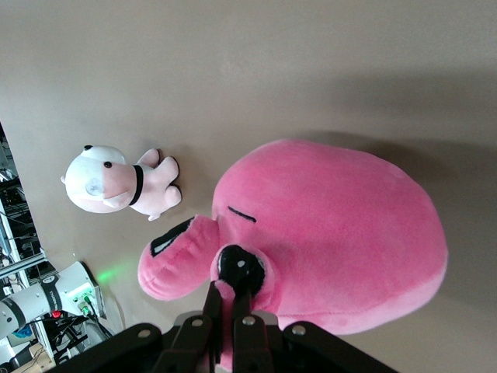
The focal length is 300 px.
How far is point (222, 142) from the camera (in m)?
0.461
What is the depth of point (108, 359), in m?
0.094
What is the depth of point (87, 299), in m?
1.098
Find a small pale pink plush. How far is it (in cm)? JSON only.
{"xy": [102, 183], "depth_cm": 45.6}
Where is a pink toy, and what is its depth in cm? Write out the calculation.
Position in the image: (320, 228)
Endpoints: (212, 214), (445, 269)
Size in pixels = √((445 - 212)² + (269 - 214)²) = 239 px
Real size ≈ 15.6 cm
Distance = focal length · real size / size in pixels = 300 · 15.6 / 239 = 19.6 cm
